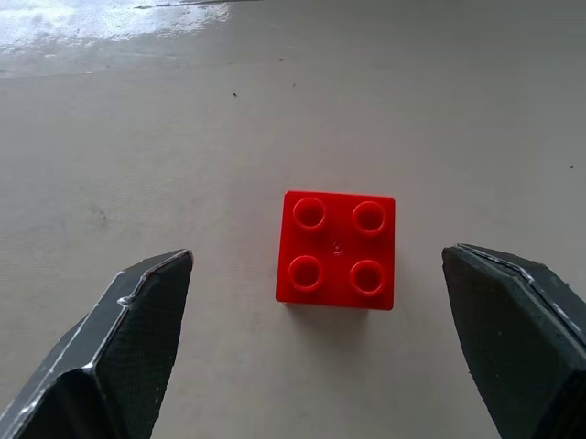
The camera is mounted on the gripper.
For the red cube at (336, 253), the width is 32 mm.
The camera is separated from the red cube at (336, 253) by 101 mm.
